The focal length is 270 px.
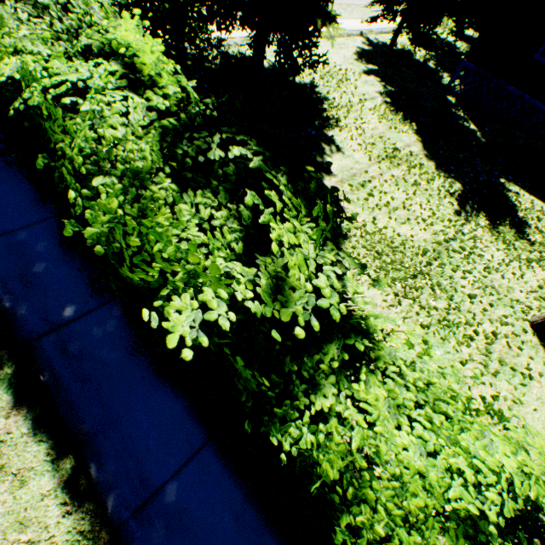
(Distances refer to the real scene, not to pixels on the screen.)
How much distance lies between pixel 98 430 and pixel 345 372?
2.80 metres

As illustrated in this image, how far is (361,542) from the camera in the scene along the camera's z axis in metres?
1.57

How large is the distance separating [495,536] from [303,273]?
1.78 metres

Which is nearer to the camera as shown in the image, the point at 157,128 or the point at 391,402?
the point at 391,402

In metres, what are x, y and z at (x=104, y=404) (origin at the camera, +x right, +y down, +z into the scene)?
(-1.90, 1.50, 3.08)

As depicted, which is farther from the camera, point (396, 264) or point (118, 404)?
point (396, 264)

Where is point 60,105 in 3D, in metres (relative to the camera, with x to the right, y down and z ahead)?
(-1.95, -1.54, 2.50)

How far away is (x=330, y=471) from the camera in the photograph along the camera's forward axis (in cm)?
156

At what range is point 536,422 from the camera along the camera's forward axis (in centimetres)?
424

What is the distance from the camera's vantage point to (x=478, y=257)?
240 inches

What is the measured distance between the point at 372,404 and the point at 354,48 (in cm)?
1506

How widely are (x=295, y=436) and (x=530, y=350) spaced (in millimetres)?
5677

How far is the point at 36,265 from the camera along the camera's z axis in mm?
3758

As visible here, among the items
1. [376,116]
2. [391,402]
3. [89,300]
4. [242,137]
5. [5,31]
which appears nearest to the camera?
[391,402]

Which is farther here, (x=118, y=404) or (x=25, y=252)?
(x=25, y=252)

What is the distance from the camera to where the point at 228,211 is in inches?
85.0

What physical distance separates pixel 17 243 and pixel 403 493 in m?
5.22

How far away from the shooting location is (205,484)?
2.90 meters

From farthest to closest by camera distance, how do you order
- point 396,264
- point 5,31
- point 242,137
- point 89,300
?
point 396,264, point 89,300, point 5,31, point 242,137

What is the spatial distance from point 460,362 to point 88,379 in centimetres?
541

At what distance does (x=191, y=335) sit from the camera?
146 centimetres

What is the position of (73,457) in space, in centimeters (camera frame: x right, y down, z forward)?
(-203, 189, 279)

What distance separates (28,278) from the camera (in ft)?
11.9
